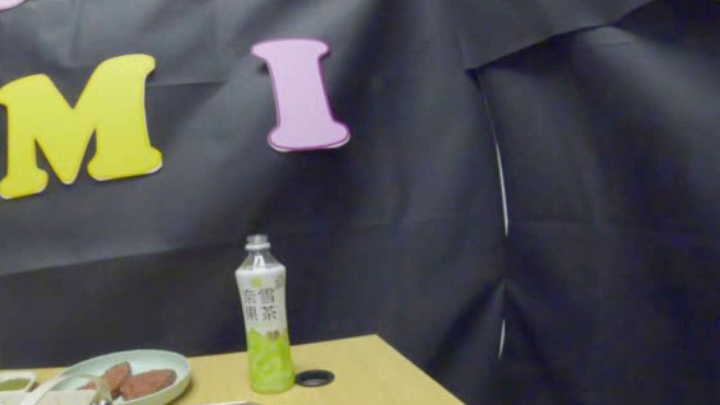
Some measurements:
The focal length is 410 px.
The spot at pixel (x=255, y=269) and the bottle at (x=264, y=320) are 0.07 metres apart.
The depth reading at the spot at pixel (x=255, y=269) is 0.46 metres.
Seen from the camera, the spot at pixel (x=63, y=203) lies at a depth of 0.63 metres.
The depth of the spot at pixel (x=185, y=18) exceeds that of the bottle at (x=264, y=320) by 0.31 metres.
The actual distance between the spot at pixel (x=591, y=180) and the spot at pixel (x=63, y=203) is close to 0.97 metres.
